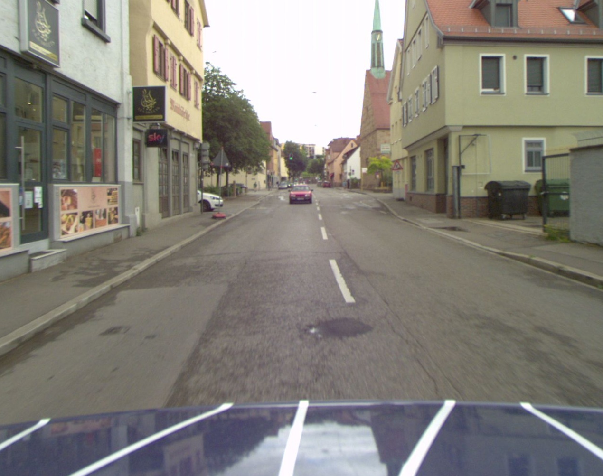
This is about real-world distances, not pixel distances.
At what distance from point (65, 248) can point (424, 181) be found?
58.6 ft

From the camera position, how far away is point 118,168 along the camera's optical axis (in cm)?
1131

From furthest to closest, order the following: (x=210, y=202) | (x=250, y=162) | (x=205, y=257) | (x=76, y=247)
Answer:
(x=250, y=162)
(x=210, y=202)
(x=205, y=257)
(x=76, y=247)

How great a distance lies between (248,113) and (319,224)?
2273cm

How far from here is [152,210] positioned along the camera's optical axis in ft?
45.4

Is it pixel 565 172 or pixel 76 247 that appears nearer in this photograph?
pixel 76 247

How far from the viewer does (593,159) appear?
8972 mm

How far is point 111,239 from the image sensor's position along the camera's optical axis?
415 inches

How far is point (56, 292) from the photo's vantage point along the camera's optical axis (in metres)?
6.81

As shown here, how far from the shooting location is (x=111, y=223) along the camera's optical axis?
10.9 metres

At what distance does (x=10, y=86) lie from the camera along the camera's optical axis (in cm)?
706

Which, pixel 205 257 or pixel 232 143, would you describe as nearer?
pixel 205 257

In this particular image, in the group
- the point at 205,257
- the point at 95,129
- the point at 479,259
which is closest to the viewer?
the point at 479,259

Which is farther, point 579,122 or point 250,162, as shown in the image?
point 250,162

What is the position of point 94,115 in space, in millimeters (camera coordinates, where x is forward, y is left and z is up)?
(10274, 5068, 3002)

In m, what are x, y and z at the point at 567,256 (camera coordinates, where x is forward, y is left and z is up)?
(9.01, -5.48, -0.36)

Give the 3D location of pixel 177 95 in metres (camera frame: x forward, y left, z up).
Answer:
(15.86, 4.71, 5.41)

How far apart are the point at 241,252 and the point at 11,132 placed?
210 inches

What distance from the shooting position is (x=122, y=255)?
9.99m

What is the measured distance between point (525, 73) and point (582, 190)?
28.9ft

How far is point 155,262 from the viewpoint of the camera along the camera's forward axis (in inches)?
358

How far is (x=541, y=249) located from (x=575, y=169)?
1.95 m

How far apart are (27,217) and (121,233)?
3.01 meters
